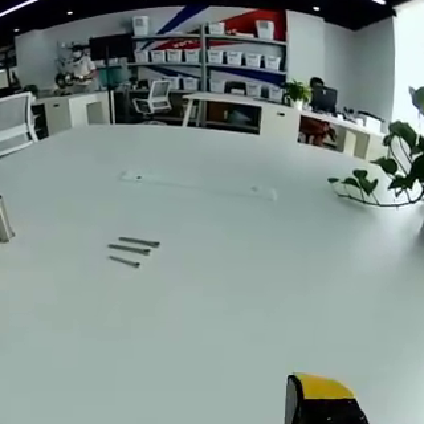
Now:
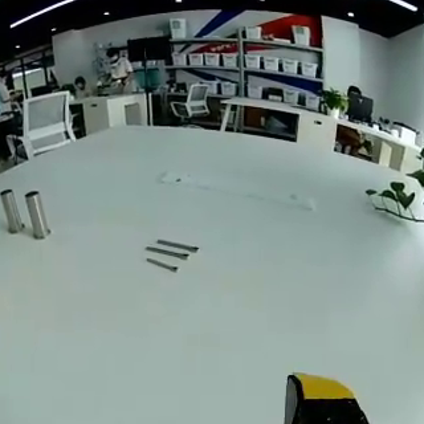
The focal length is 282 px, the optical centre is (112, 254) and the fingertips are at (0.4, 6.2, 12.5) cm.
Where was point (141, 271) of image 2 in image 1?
[106, 270]
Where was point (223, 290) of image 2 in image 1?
[186, 284]
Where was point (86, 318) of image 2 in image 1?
[54, 318]
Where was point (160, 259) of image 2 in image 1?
[123, 255]
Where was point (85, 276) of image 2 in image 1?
[50, 277]
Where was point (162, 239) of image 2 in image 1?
[124, 236]
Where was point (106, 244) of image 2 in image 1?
[70, 244]
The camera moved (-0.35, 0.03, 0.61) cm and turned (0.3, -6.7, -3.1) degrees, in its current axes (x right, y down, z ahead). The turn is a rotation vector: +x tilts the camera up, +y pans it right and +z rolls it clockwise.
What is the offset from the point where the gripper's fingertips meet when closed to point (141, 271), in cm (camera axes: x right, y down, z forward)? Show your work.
In image 1: (106, 270)
Lens distortion: small
Corrected for the turn = (106, 270) rotated by (-0.3, 6.7, 3.1) degrees = (138, 272)
Shift in x = 138 - 141 = -3 px, too small to triangulate
Estimated depth: about 30.2 cm
Right of the camera = (x - centre x) * depth / focal length = (141 - 112) * 30.2 / 282 = 3.1 cm
Down from the camera = (y - centre y) * depth / focal length = (271 - 254) * 30.2 / 282 = 1.8 cm
From the fingertips = (right, down, depth) - fingertips = (3.1, 1.8, 30.2) - (0.4, 6.2, 12.5) = (2.7, -4.4, 17.7) cm
If I closed now, would that point be between the fingertips? no
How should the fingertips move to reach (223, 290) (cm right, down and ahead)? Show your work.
In image 1: (186, 284)
Lens distortion: small
Corrected for the turn = (186, 284) rotated by (-0.3, 6.7, 3.1) degrees = (221, 292)
Shift in x = 221 - 223 = -2 px, too small to triangulate
Estimated depth: about 26.2 cm
Right of the camera: about 10.9 cm
Down from the camera: about 3.6 cm
From the fingertips = (right, down, depth) - fingertips = (10.9, 3.6, 26.2) - (0.4, 6.2, 12.5) = (10.5, -2.6, 13.7) cm
If I closed now, would that point be between the fingertips? no
